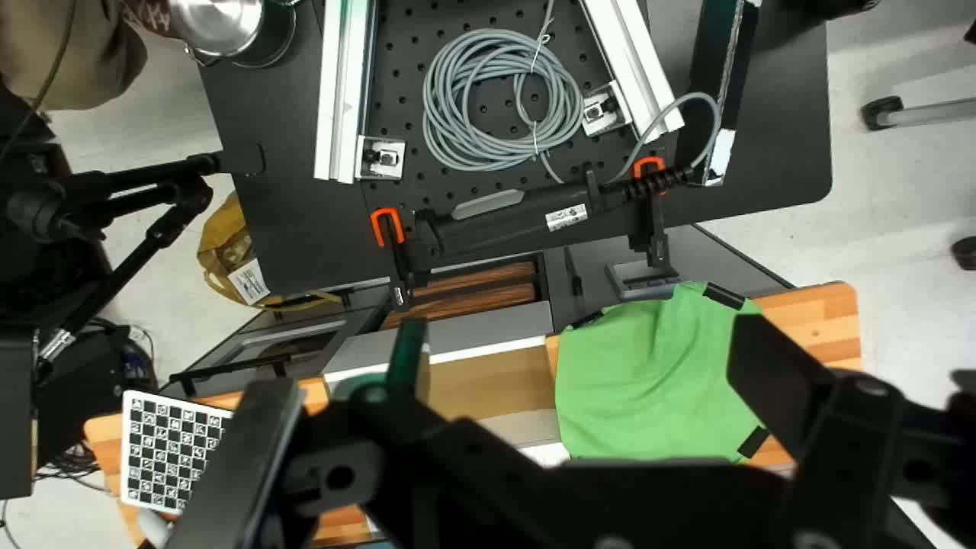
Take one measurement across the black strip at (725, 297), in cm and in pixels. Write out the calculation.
Real size ≈ 5.2 cm
Endpoints: (705, 288), (742, 305)
Size in pixels = √((742 − 705)² + (305 − 288)²) = 41 px
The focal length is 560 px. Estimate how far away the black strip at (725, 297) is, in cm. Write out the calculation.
Distance = focal length × real size ÷ size in pixels = 560 × 5.2 ÷ 41 = 71.0 cm
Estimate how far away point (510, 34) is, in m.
0.636
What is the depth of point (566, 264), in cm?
112.0
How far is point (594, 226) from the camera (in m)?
0.725
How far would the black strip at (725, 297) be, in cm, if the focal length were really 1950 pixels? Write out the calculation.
Distance = focal length × real size ÷ size in pixels = 1950 × 5.2 ÷ 41 = 247.3 cm
